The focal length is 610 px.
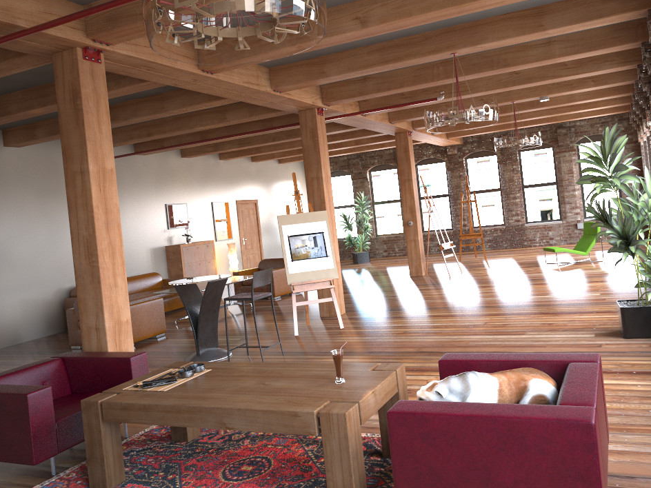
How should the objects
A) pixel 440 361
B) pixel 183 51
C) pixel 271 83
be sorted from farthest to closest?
1. pixel 271 83
2. pixel 440 361
3. pixel 183 51

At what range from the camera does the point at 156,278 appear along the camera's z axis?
12138mm

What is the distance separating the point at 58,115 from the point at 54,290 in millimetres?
6107

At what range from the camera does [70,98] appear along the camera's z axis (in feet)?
16.3

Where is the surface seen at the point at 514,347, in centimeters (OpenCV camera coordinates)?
(187, 102, 613)

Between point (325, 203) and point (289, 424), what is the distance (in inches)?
237

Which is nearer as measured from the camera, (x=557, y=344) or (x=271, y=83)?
(x=557, y=344)

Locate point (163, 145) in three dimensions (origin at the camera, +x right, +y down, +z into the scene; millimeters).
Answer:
(-3199, -1937, 11952)

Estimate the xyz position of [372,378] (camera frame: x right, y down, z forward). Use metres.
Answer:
(0.27, 0.76, 3.52)

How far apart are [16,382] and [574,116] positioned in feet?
43.1

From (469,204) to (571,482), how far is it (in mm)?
13390

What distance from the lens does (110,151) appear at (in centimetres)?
517

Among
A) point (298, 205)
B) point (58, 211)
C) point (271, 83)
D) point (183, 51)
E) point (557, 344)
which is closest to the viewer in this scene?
point (183, 51)

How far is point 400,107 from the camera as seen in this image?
917 centimetres

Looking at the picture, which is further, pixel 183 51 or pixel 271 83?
pixel 271 83

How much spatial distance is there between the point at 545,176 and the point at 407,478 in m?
15.1

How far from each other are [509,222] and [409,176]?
5168 millimetres

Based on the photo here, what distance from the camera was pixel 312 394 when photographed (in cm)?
332

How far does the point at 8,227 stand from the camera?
9652 millimetres

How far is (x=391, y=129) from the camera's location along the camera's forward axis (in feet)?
40.3

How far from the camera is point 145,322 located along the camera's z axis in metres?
8.61

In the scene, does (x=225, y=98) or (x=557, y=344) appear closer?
(x=557, y=344)

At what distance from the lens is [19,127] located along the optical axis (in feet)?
31.0
